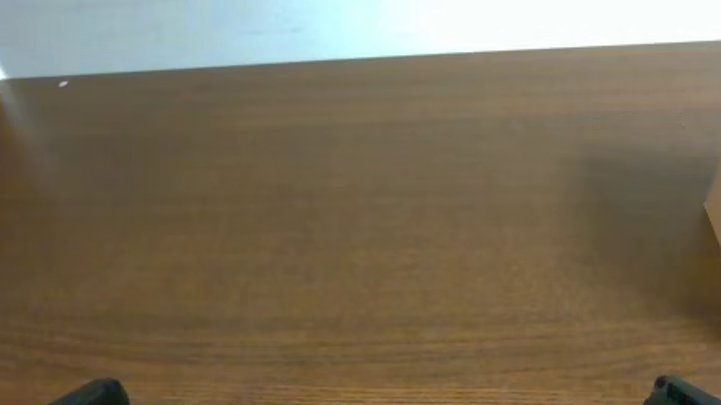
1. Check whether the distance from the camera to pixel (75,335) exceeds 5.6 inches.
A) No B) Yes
B
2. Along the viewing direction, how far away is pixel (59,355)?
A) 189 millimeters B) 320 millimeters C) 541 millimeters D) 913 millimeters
B
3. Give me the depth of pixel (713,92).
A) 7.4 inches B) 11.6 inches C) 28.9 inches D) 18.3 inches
D
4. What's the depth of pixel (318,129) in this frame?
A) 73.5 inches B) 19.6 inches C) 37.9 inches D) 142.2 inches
B
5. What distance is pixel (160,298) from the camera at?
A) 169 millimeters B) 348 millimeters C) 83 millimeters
B
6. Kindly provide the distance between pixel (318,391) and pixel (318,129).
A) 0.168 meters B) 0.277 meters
B
